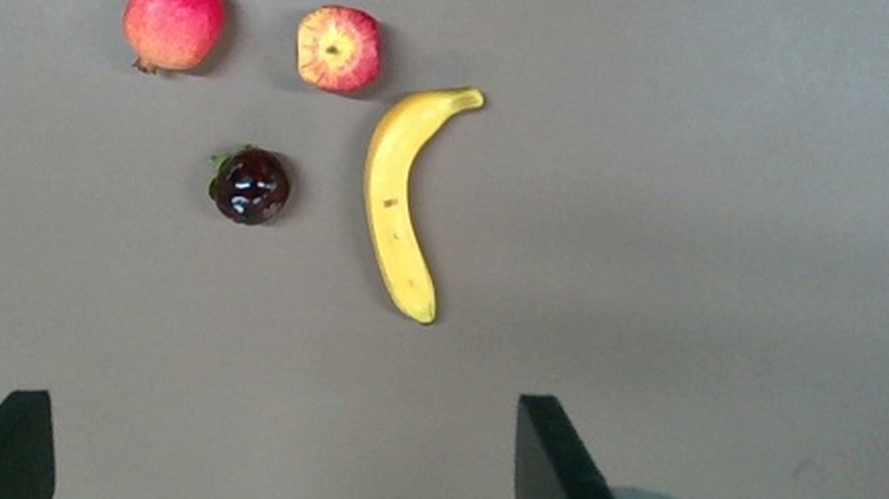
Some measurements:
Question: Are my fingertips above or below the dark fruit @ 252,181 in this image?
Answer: below

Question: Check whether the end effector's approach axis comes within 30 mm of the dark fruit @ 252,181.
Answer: nope

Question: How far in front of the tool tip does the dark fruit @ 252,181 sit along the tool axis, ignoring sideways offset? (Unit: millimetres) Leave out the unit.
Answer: 444

